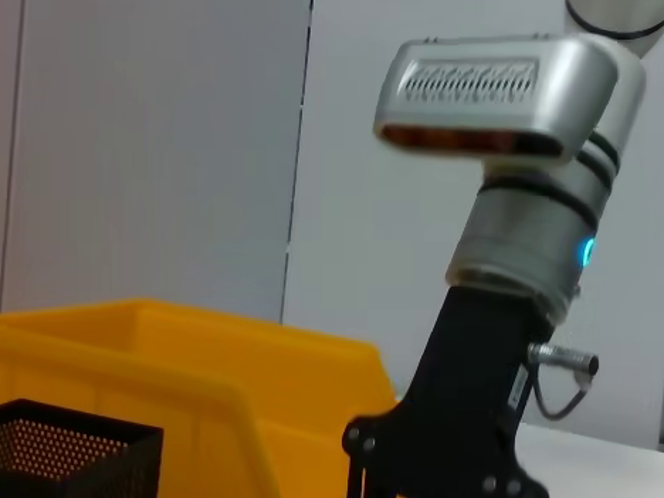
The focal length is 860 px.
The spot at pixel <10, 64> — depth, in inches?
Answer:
approx. 22.7 inches
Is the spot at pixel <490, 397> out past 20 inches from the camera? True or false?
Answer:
false
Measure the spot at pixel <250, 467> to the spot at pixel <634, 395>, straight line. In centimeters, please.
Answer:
approx. 56.0 centimeters
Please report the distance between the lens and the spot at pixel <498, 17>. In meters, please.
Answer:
approx. 0.872 meters
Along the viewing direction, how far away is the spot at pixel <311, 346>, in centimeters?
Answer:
approx. 52.9 centimeters
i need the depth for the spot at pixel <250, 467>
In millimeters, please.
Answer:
approx. 396 millimeters
